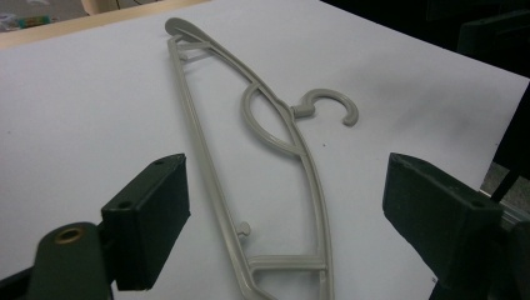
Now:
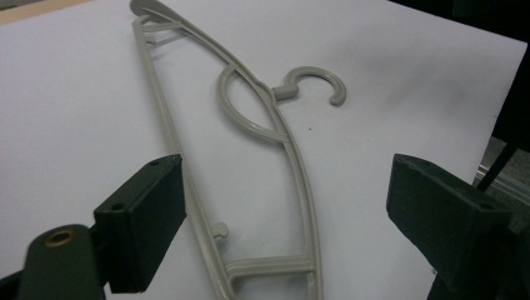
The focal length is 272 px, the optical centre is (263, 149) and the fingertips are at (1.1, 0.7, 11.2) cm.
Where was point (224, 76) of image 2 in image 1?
[248, 93]
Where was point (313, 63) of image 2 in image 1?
[328, 85]
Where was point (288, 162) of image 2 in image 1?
[304, 174]
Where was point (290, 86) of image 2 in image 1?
[307, 106]
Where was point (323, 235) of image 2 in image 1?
[334, 240]
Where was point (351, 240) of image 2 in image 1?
[360, 246]
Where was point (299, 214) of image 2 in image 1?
[313, 220]
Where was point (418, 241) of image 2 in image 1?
[413, 241]
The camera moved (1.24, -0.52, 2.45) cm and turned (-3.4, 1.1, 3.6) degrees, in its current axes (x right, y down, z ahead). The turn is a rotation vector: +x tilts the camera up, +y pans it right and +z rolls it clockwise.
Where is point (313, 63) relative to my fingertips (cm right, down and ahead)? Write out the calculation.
Same point in image 1: (328, 85)
Lens distortion: small
With the camera's turn undone = (328, 85) rotated by (3.4, -1.1, -3.6) degrees = (319, 64)
Disparity in x = 319 - 313 = 6 px, too small to triangulate
Estimated depth ≈ 31.0 cm
Right of the camera = (x - centre x) × depth / focal length = (313 - 263) × 31.0 / 272 = 5.7 cm
Down from the camera = (y - centre y) × depth / focal length = (63 - 149) × 31.0 / 272 = -9.8 cm
From the fingertips = (right, down, depth) - fingertips = (5.7, -9.8, 31.0) - (1.1, 0.7, 11.2) = (4.6, -10.5, 19.8) cm
Would closing now pinch that exact spot? no
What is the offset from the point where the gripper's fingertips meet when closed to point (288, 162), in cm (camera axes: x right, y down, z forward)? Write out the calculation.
Same point in image 1: (304, 174)
Lens distortion: small
With the camera's turn undone = (304, 174) rotated by (3.4, -1.1, -3.6) degrees = (300, 155)
Disparity in x = 300 - 288 = 12 px
Pixels from centre = 300 - 263 = 37 px
Depth = (focal length × move right - pixels from centre × move ahead) / disparity = (272 × 1.24 - 37 × 2.45) / 12 = (337.28 - 90.65) / 12 = 246.63 / 12 = 20.6 cm
Right of the camera = (x - centre x) × depth / focal length = (288 - 263) × 20.6 / 272 = 1.9 cm
Down from the camera = (y - centre y) × depth / focal length = (162 - 149) × 20.6 / 272 = 1.0 cm
From the fingertips = (right, down, depth) - fingertips = (1.9, 1.0, 20.6) - (1.1, 0.7, 11.2) = (0.8, 0.3, 9.4) cm
Would closing now pinch that exact spot? no
